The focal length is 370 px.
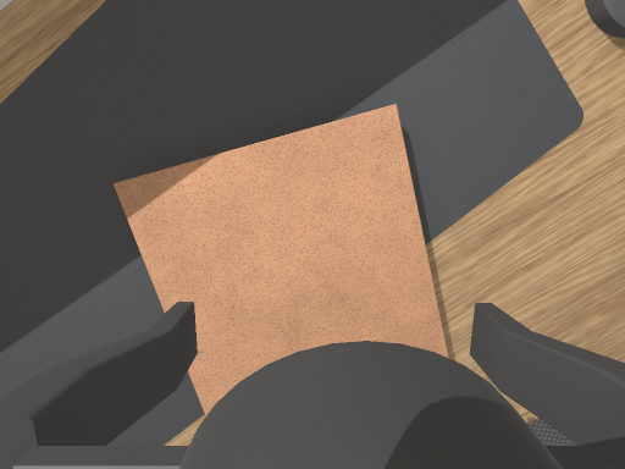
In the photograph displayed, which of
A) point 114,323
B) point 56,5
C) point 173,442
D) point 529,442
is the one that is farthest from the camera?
point 173,442

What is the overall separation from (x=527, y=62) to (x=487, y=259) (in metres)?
0.183

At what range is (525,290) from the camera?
1.234 feet

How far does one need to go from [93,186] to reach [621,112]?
49.3 cm

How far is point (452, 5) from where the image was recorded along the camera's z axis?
0.313 metres

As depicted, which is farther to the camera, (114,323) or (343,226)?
(114,323)

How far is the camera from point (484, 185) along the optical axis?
13.73 inches

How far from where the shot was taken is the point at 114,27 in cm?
30.6

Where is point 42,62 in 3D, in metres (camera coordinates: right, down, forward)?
(-0.230, -0.146, 0.311)

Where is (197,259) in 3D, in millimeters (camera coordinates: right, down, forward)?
(-102, 22, 322)

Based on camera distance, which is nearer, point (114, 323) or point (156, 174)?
point (156, 174)

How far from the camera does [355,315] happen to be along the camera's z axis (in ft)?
1.116

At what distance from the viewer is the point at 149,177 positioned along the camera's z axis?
305 mm

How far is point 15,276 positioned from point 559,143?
1.750ft

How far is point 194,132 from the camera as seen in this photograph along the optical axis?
32.8cm

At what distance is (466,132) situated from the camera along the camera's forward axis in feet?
1.106

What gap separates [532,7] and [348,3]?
16.0cm
